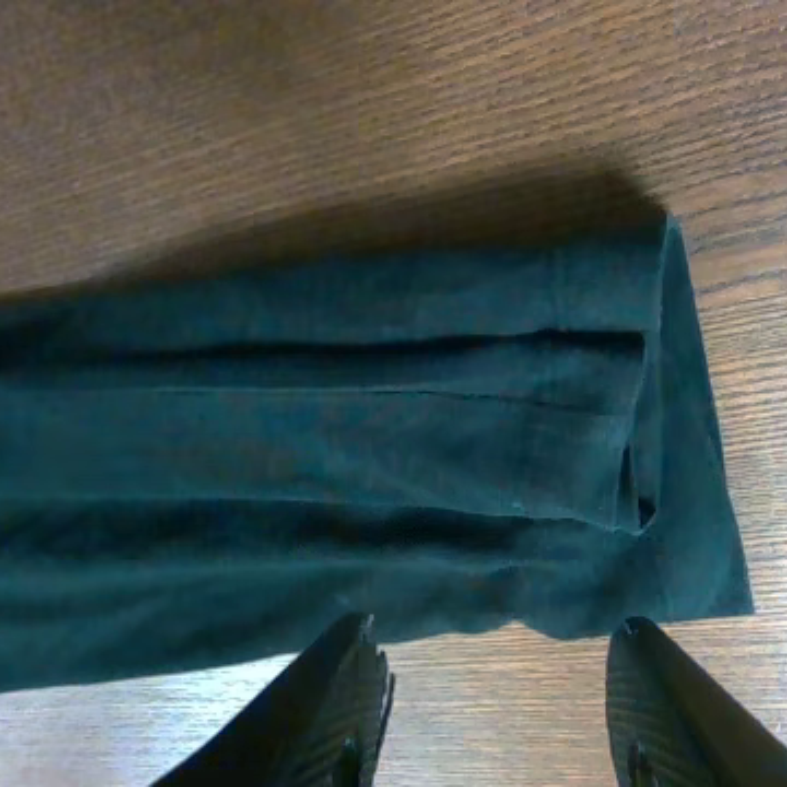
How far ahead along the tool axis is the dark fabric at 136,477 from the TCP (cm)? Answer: 11.2 centimeters
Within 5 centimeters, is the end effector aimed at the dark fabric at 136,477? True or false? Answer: false
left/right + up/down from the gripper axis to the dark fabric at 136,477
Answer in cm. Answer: left: 10.9 centimeters, down: 4.2 centimeters
